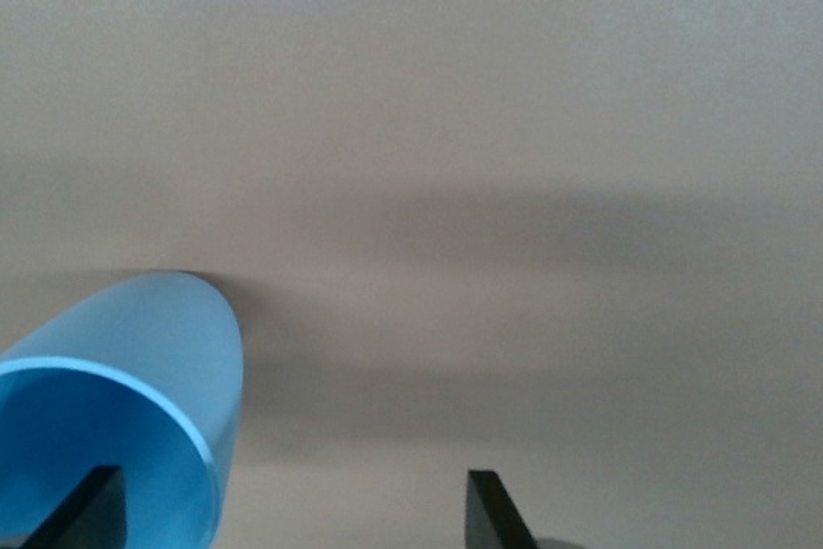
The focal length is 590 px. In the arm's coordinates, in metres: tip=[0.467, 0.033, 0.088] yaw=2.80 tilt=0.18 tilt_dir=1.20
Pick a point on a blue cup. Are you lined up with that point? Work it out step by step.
Blue cup: pixel (128, 382)
Going straight down, the gripper lands at: (313, 345)
Error right in the picture ~ -0.041 m
Error up in the picture ~ 0.035 m, ignoring height (the point only appears below the landing spot because of the viewpoint)
Picture right, in the arm's axes = (cos(yaw), sin(yaw)) = (cos(2.80), sin(2.80)) = (-0.942, 0.335)
Picture up, in the arm's axes = (-sin(yaw), cos(yaw)) = (-0.335, -0.942)
Move = error right * picture right + error up * picture up = -0.041 * (-0.942, 0.335) + 0.035 * (-0.335, -0.942) = (0.027, -0.047) m
Goal = tip + move = (0.467, 0.033) + (0.027, -0.047) = (0.494, -0.014) m
Length of the move = sqrt(0.027**2 + (-0.047)**2) = 0.054 m
Lined up (within 0.02 m)? 0.054 >= 0.02, so no
